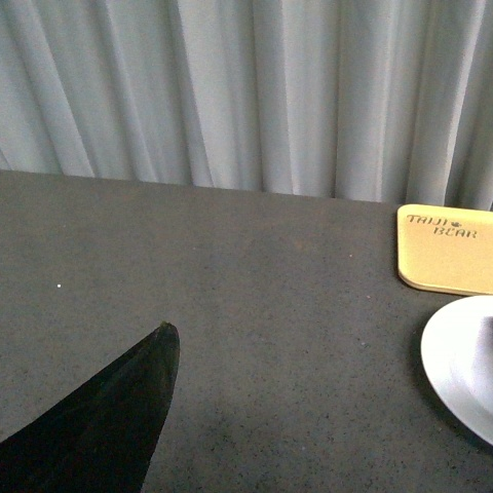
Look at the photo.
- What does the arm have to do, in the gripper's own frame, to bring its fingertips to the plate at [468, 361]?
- 6.1 inches right, 8.9 inches down, 8.6 inches forward
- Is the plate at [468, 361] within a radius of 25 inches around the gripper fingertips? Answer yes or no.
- yes
